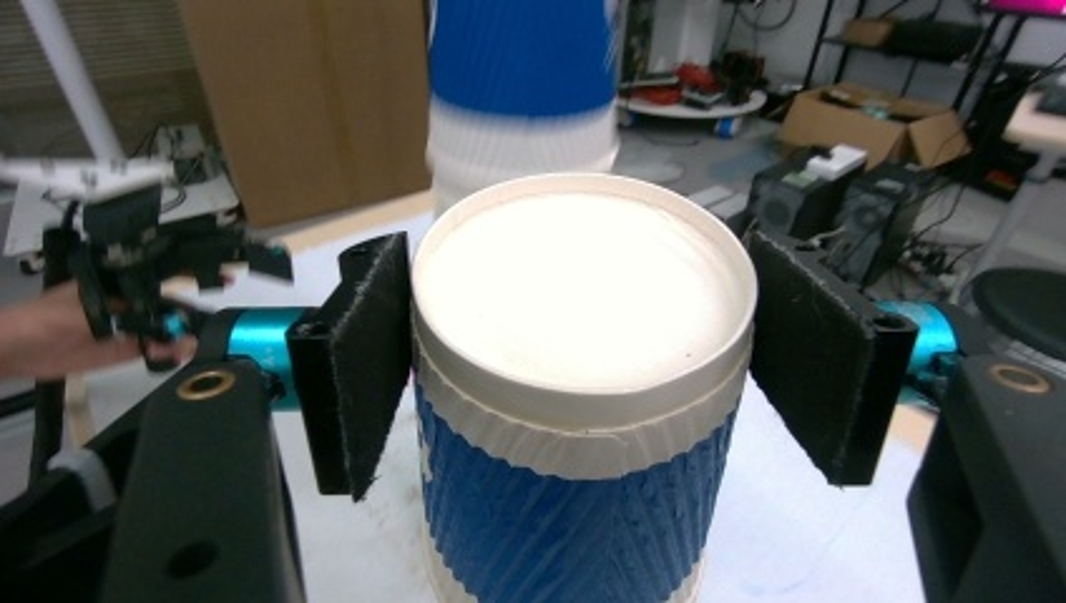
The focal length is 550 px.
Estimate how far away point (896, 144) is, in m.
2.171
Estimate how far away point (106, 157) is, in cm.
191.4
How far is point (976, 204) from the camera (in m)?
2.280
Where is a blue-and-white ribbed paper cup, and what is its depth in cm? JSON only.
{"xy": [582, 277], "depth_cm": 9.5}
